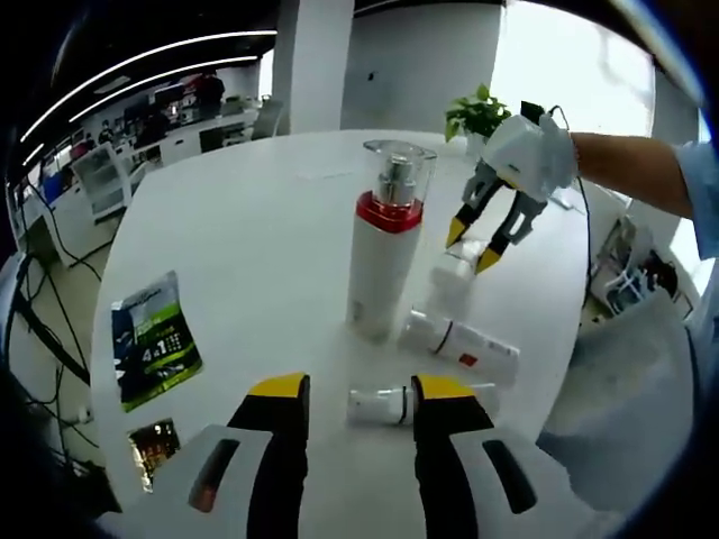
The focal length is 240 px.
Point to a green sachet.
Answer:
[155, 348]

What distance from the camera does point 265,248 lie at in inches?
11.75

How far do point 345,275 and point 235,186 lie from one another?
0.369m

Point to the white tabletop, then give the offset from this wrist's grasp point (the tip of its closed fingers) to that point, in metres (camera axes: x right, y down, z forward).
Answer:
[247,247], offset (-0.155, -0.080, 0.173)

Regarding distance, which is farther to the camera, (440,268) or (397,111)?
(397,111)

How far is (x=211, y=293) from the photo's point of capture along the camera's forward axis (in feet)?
0.757

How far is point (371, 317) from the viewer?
19.7cm

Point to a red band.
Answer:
[390,213]

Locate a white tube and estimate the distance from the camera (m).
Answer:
[453,270], 0.296 m

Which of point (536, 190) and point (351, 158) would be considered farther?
point (351, 158)

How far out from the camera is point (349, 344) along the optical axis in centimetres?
20.9

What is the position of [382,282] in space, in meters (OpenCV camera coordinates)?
(0.013, 0.009, 0.170)

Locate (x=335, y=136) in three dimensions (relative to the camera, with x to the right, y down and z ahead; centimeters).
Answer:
(-12.6, -59.2, 93.7)

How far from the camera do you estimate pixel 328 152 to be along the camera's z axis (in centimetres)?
69.8

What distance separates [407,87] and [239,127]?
2.046 meters

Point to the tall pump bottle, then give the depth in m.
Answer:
(382,264), 0.159 m

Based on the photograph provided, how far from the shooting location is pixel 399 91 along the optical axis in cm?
239.6

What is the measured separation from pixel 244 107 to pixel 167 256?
376.7 centimetres

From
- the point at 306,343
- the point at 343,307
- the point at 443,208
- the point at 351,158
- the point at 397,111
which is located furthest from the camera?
the point at 397,111

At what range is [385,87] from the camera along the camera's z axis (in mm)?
2469

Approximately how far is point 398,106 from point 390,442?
328.7cm

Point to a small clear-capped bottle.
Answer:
(392, 404)

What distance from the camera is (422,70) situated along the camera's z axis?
6.674ft
